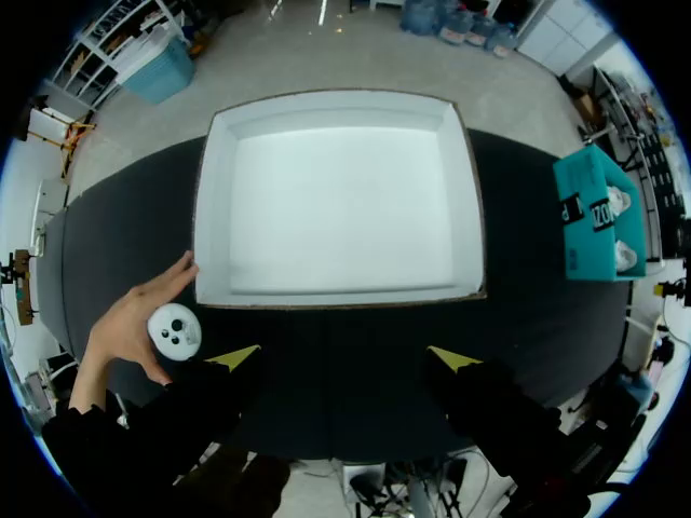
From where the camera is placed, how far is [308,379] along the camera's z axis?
350mm

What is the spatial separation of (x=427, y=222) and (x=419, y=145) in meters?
0.143

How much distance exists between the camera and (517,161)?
0.348m

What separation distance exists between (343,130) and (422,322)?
13.85 inches

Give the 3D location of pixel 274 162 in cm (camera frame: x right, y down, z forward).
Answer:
(-12.2, -17.5, 34.8)

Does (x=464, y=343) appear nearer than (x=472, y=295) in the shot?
No

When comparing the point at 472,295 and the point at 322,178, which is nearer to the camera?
the point at 472,295

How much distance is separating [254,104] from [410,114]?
248mm

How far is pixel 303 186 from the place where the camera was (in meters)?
0.348

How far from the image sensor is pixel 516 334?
347mm

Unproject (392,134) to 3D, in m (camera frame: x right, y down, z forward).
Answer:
(0.081, -0.228, 0.347)

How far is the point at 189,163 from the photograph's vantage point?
35.2 centimetres

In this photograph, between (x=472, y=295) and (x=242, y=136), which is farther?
(x=242, y=136)

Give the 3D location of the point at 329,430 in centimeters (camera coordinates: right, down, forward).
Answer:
(-3.1, 31.4, 35.0)

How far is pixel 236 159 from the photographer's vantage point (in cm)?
34.8

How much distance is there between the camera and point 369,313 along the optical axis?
1.146 ft

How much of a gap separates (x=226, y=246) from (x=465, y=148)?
39.4 centimetres

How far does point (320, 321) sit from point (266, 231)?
16.7 cm

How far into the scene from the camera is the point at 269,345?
0.350m

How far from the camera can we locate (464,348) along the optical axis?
348mm

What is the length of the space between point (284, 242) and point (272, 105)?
8.62 inches
